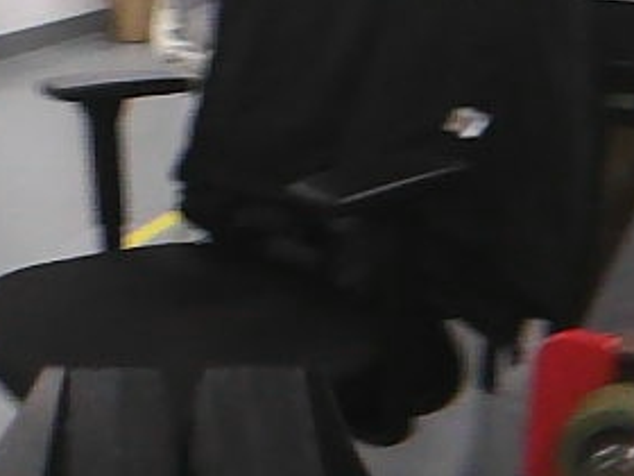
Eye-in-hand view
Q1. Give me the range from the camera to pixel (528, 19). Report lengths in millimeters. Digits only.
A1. 1376

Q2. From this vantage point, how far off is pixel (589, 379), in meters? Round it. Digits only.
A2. 0.55

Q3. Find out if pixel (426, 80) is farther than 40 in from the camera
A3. Yes

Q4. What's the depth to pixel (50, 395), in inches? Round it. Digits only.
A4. 4

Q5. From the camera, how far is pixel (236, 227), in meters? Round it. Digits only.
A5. 1.58

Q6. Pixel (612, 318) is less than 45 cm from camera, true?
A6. No

